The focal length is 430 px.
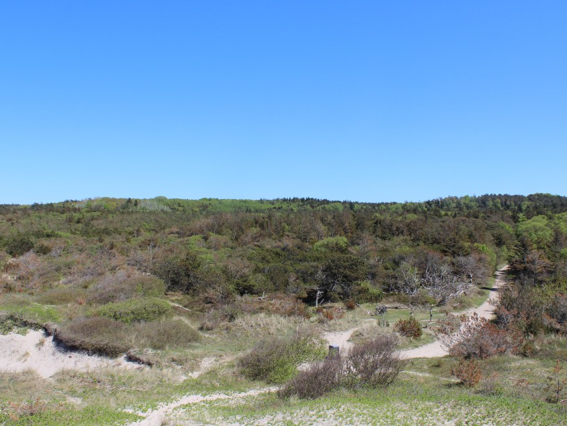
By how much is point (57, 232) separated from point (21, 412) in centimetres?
5032

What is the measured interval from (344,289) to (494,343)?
48.3 ft

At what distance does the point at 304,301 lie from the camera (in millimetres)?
34086

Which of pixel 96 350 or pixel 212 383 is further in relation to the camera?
pixel 96 350

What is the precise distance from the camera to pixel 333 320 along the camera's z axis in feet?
85.4

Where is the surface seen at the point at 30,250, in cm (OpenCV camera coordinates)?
(-2482, 366, 4232)

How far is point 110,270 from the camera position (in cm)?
3559

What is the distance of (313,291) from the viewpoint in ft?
115

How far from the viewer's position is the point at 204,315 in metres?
25.7

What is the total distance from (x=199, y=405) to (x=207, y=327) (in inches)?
430

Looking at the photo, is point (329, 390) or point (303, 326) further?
point (303, 326)

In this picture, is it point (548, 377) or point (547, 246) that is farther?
point (547, 246)

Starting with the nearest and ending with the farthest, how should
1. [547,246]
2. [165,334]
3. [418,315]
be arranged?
[165,334], [418,315], [547,246]

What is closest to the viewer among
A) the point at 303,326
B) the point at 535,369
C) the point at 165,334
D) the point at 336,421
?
the point at 336,421

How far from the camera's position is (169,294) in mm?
32158

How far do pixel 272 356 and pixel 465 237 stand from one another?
43.2 m

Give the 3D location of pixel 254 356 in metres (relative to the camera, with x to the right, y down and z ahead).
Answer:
(-1.12, 5.56, 16.82)

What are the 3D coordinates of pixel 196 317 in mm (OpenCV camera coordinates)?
(-5149, 6192, 25805)

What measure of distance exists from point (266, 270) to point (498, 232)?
3892cm

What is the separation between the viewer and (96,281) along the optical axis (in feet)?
102

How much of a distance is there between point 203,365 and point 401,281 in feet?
68.6

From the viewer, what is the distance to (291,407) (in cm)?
1191

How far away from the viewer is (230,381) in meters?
16.2
